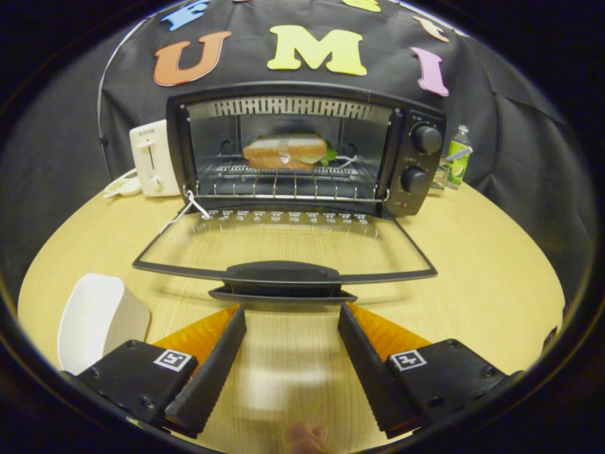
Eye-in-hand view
In this image, the depth of the spot at pixel (447, 266) is roughly 23.4 centimeters.
In this image, the depth of the spot at pixel (193, 220) is roughly 27.9 centimeters.
In this image, the depth of the spot at pixel (405, 148) is roughly 21.7 centimeters.
In this image, the depth of the spot at pixel (128, 205) is roughly 30.7 centimeters.
